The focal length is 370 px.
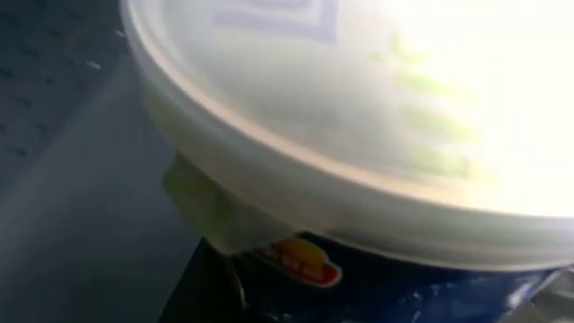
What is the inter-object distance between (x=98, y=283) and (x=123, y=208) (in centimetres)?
5.4

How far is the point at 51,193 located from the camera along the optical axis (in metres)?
0.268

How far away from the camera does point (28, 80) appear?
271 millimetres

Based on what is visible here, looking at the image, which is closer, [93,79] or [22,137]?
[22,137]

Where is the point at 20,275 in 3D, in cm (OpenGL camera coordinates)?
(-16.4, -7.0, -23.1)

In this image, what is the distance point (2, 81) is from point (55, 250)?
0.118 meters

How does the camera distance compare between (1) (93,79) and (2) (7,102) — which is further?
(1) (93,79)

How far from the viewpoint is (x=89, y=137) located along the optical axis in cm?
30.5

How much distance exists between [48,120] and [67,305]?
14.8 centimetres

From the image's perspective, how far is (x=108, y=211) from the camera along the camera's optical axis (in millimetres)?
260

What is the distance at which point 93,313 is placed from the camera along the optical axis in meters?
0.219

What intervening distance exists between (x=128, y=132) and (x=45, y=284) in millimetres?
129

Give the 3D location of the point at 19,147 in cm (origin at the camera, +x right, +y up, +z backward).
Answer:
(-19.1, 1.0, -27.1)

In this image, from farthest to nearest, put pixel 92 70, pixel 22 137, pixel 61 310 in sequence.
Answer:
pixel 92 70, pixel 22 137, pixel 61 310

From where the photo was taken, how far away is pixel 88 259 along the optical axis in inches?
9.38

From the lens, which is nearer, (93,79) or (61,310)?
(61,310)

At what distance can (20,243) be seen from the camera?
24.3 centimetres

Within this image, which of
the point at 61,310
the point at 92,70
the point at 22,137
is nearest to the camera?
the point at 61,310

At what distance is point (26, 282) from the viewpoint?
22.8cm

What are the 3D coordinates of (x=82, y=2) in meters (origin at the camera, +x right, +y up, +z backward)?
(-0.166, 0.129, -0.309)

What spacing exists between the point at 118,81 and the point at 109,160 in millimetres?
100

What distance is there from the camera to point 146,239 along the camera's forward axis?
249 mm
